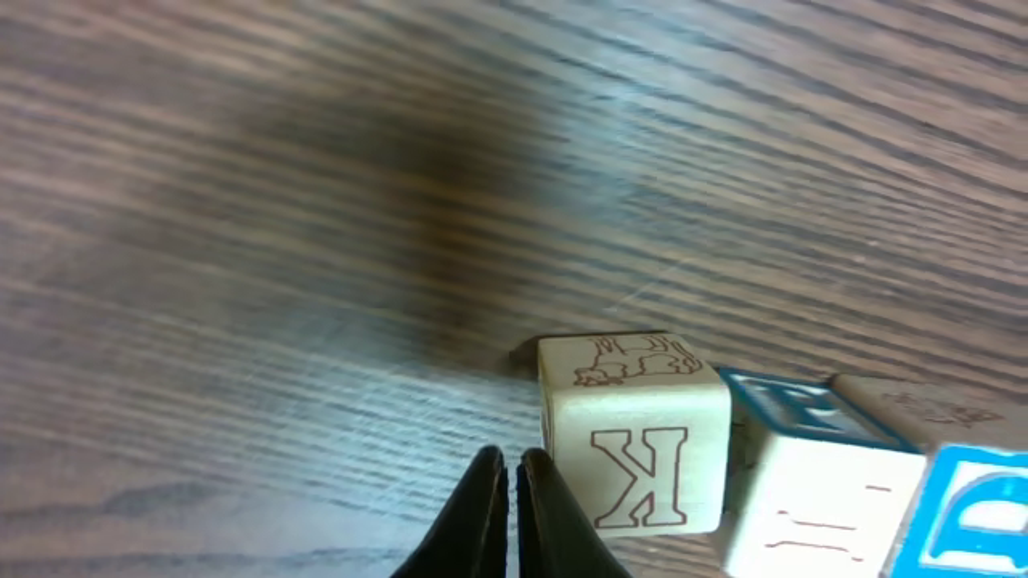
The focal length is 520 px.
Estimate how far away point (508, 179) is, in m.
0.106
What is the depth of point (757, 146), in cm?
10.6
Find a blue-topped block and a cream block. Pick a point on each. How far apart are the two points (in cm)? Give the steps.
Blue-topped block: pixel (799, 407), depth ≈ 10.4 cm
Cream block: pixel (633, 450), depth ≈ 9.1 cm
Offset across the image ≈ 3.7 cm
Depth offset = 10.4 - 9.1 = 1.3 cm
Straight-line distance = √(offset across the image² + depth offset²) = √(3.7² + 1.3²) = 3.9 cm
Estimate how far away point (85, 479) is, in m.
0.120
